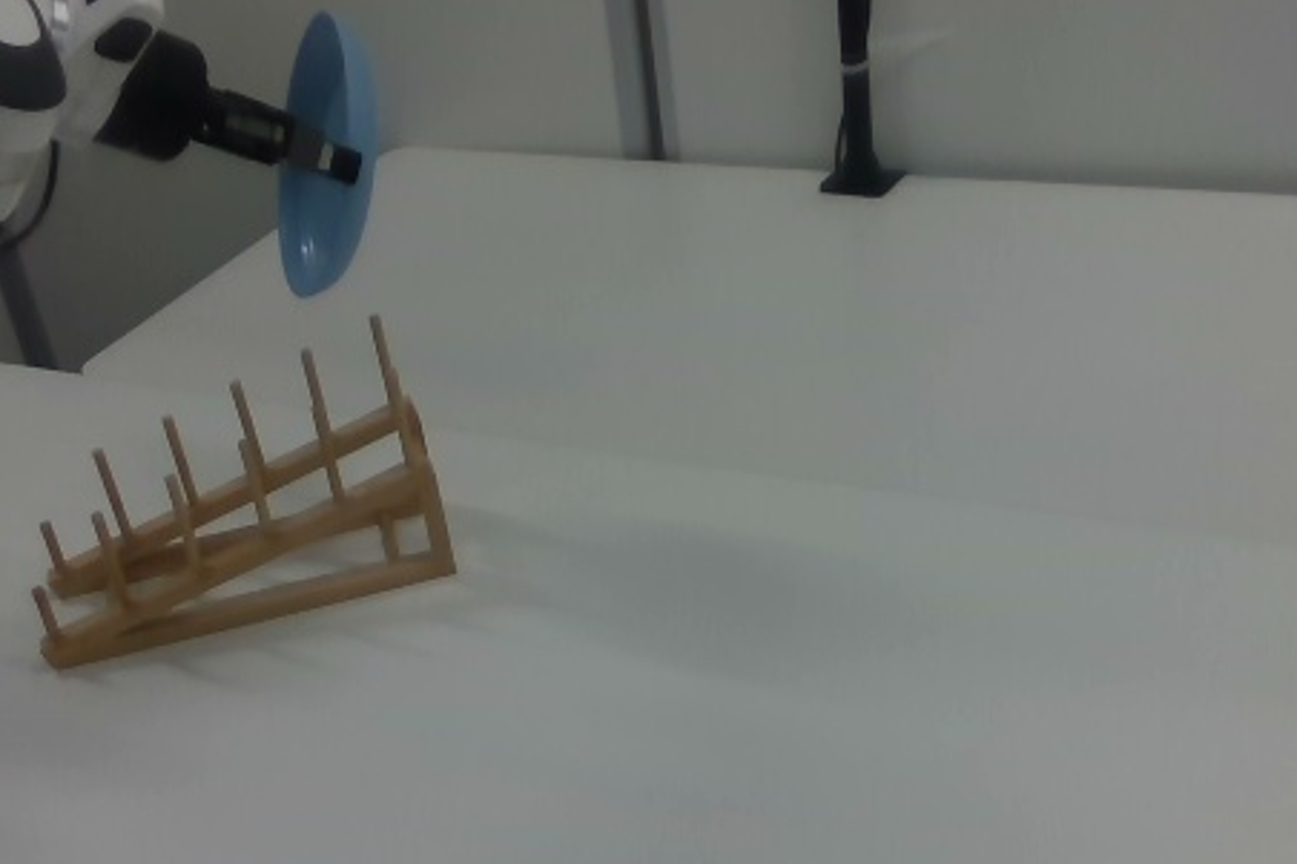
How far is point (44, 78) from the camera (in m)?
0.88
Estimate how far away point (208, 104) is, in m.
1.03
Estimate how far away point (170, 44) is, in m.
1.02
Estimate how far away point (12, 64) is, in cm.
86.8
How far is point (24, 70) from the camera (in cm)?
87.2
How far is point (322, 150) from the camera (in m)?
1.12
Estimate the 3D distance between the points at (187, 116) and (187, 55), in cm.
3.6
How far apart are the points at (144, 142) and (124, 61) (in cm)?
6.4
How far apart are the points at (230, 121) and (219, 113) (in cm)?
0.9
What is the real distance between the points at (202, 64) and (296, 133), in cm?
6.7
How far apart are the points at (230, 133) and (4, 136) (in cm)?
18.9
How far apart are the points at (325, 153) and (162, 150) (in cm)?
11.6
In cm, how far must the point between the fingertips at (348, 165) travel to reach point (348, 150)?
1.5
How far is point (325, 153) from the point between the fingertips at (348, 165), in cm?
3.1
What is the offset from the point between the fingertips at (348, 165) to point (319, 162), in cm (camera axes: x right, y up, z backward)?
-1.4, -0.5, 3.2
